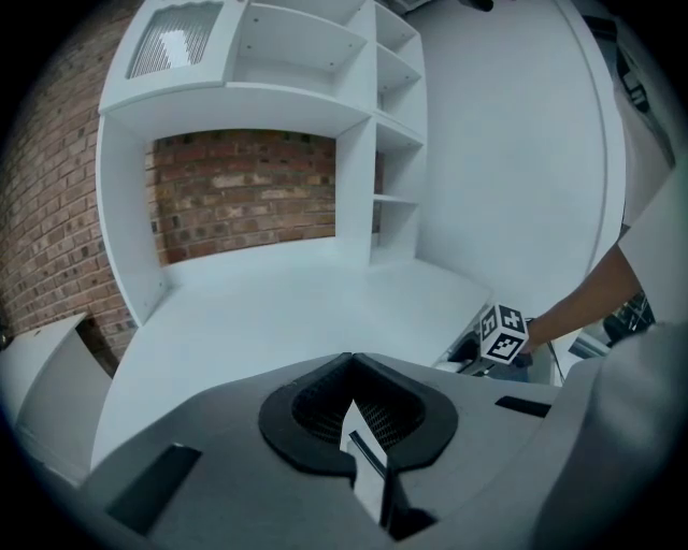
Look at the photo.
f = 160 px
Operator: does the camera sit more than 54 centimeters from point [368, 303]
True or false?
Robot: false
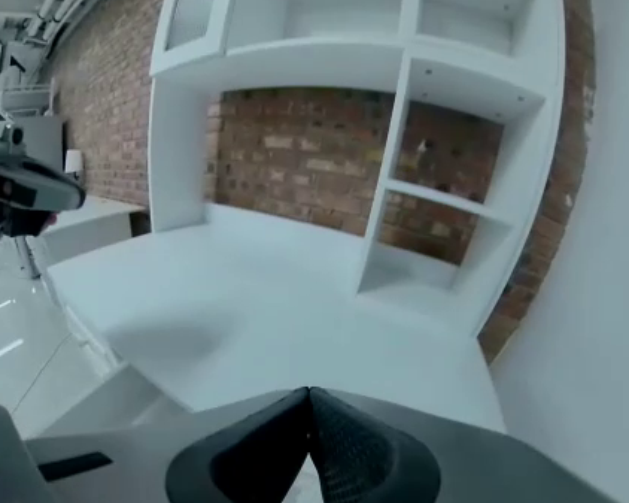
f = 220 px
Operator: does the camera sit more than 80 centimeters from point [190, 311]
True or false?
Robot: false
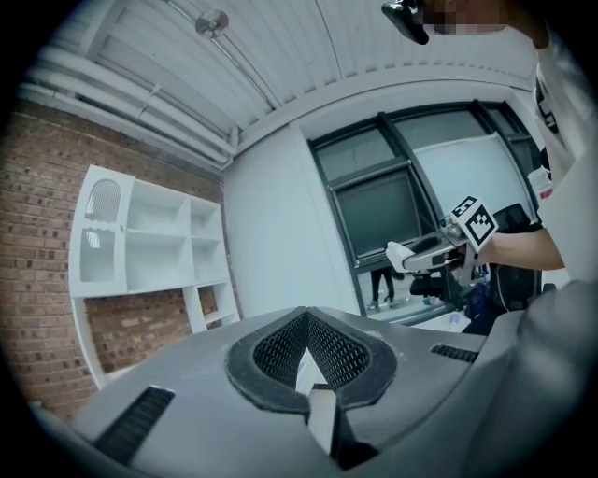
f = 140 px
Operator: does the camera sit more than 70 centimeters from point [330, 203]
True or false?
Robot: true
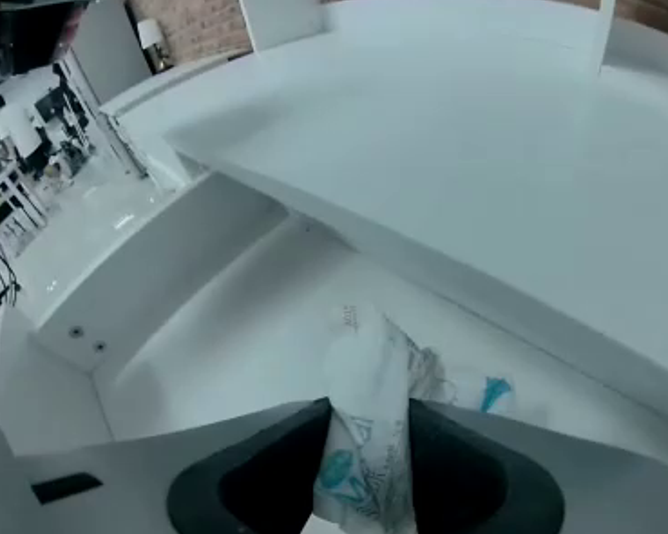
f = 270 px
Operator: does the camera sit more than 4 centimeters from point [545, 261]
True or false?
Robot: true
